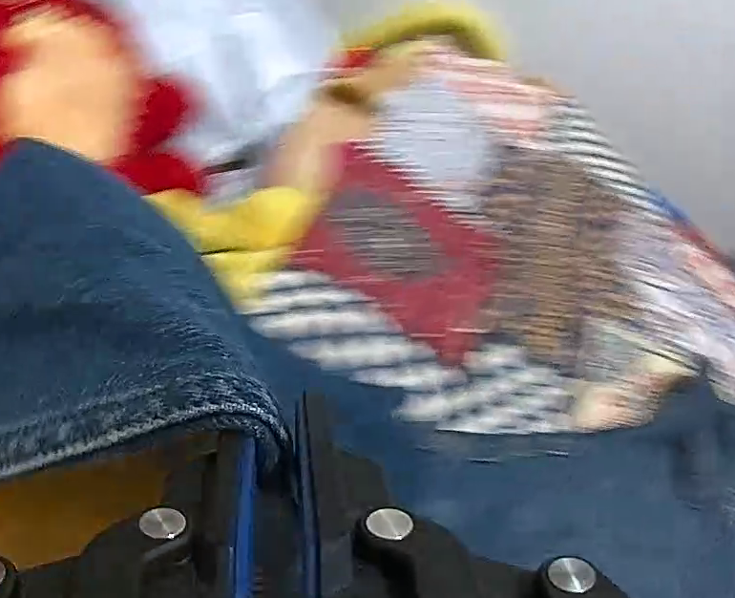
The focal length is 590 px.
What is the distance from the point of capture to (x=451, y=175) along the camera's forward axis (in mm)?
588

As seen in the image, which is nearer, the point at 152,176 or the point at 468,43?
the point at 152,176

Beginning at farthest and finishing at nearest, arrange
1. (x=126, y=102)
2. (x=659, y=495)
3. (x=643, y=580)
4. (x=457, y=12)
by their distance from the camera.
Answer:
1. (x=457, y=12)
2. (x=126, y=102)
3. (x=659, y=495)
4. (x=643, y=580)

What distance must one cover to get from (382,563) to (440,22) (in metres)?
1.509

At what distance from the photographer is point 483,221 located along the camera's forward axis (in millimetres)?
576

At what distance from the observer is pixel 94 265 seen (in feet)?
0.451

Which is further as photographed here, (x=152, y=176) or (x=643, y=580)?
(x=152, y=176)

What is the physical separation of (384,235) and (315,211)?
0.208 ft

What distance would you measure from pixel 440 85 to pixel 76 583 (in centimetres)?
67.5

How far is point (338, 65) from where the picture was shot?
0.652m

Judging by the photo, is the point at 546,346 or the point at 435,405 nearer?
the point at 435,405

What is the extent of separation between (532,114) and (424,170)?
23.5 centimetres

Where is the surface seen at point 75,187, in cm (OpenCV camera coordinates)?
(-8.3, -3.1, 15.0)

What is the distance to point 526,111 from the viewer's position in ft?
2.317

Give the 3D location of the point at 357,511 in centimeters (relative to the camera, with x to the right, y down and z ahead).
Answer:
(-0.1, 3.1, 8.1)

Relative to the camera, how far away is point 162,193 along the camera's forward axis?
0.453m

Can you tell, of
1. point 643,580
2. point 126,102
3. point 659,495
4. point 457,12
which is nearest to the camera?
point 643,580

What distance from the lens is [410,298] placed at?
1.397 feet

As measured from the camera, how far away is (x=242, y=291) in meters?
0.349

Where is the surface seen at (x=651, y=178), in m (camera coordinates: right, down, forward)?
(0.846, -0.335, 1.555)

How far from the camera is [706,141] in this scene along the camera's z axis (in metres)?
1.446

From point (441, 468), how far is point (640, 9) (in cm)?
142.1

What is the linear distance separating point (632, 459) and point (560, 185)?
361 millimetres
